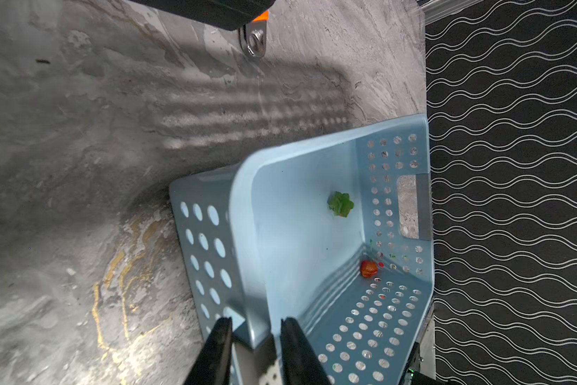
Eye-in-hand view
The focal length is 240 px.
The sideways correction needed to align the end effector with the light blue perforated basket seen at [272, 256] is 1.1 cm to the right.
Along the gripper's pointing direction, the light blue perforated basket seen at [272, 256] lies ahead of the fingertips by 10.5 cm.
